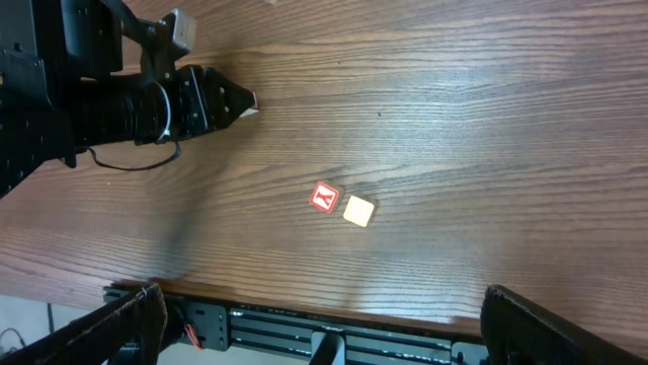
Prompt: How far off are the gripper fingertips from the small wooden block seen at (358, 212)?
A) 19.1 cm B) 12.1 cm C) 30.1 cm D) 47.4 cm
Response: C)

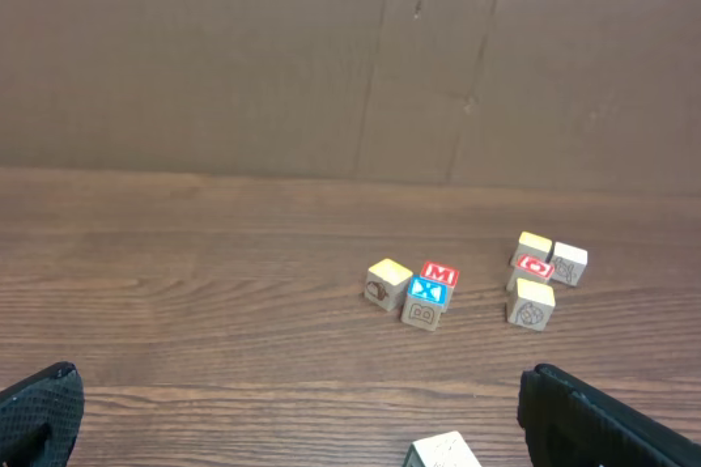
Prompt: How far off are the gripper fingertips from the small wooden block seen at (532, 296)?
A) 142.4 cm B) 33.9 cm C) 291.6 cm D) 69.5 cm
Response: B)

